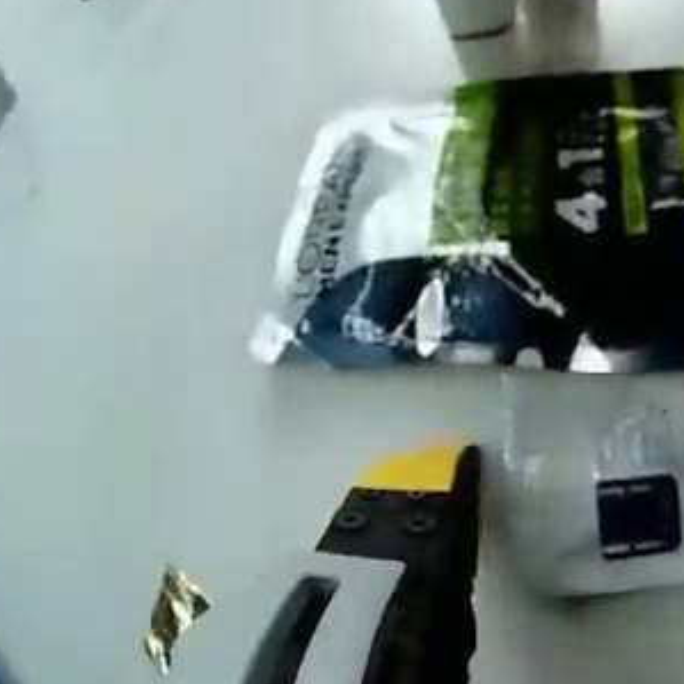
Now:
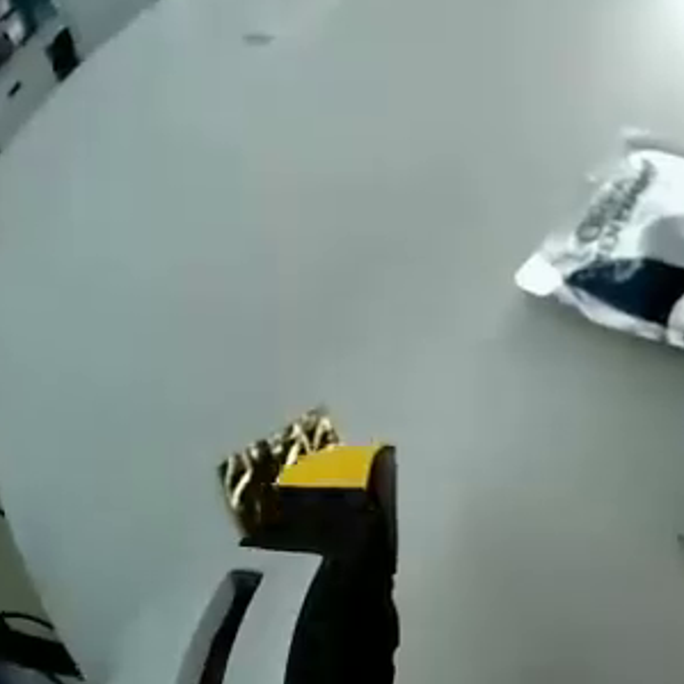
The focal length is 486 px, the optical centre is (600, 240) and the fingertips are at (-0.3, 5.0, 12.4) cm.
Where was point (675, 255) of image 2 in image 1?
[405, 242]
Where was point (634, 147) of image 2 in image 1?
[340, 126]
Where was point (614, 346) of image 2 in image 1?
[372, 388]
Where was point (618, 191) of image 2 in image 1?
[331, 191]
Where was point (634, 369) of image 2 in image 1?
[398, 409]
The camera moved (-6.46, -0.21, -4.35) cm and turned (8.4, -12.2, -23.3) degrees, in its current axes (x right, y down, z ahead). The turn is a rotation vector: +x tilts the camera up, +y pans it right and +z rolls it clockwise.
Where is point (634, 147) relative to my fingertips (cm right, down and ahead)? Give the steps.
Match in image 1: (340, 126)
Lens distortion: too large to triangulate
Depth: about 25.1 cm
Right of the camera = (x - centre x) * depth / focal length = (634 - 600) * 25.1 / 486 = 1.8 cm
Down from the camera = (y - centre y) * depth / focal length = (147 - 240) * 25.1 / 486 = -4.8 cm
Offset = (right, down, depth) - fingertips = (1.8, -4.8, 25.1) - (-0.3, 5.0, 12.4) = (2.1, -9.8, 12.7) cm
Between the fingers? no
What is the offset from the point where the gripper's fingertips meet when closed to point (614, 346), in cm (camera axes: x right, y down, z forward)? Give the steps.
Match in image 1: (372, 388)
Lens distortion: too large to triangulate
Depth: about 18.2 cm
Right of the camera = (x - centre x) * depth / focal length = (614 - 600) * 18.2 / 486 = 0.5 cm
Down from the camera = (y - centre y) * depth / focal length = (346 - 240) * 18.2 / 486 = 4.0 cm
Offset = (right, down, depth) - fingertips = (0.5, 4.0, 18.2) - (-0.3, 5.0, 12.4) = (0.8, -1.0, 5.8) cm
Between the fingers? no
